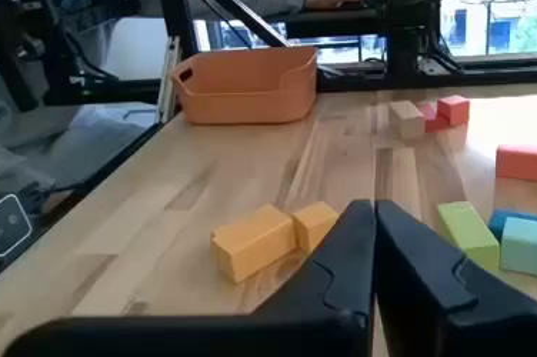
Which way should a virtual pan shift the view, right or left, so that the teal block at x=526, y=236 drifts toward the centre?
right
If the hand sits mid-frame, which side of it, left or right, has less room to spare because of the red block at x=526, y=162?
right
